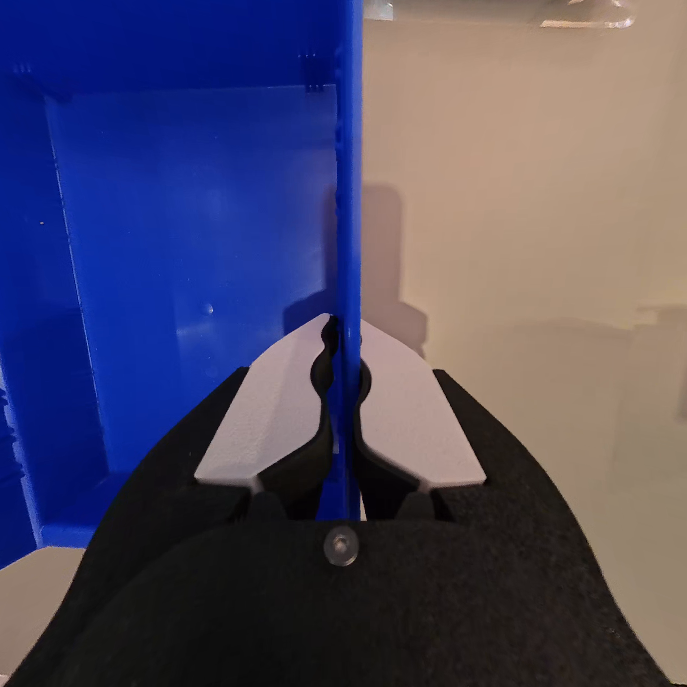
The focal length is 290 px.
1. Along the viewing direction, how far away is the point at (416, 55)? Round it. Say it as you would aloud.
Seventeen centimetres
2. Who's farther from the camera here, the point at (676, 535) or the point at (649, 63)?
The point at (676, 535)
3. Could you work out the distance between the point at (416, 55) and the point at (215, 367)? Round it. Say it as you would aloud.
Twenty-three centimetres
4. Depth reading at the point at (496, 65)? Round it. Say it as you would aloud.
Seventeen centimetres
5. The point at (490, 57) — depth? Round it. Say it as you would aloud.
Seventeen centimetres
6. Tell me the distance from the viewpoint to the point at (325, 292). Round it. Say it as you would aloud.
Nineteen centimetres
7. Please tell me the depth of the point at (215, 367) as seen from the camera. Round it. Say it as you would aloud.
Twenty centimetres
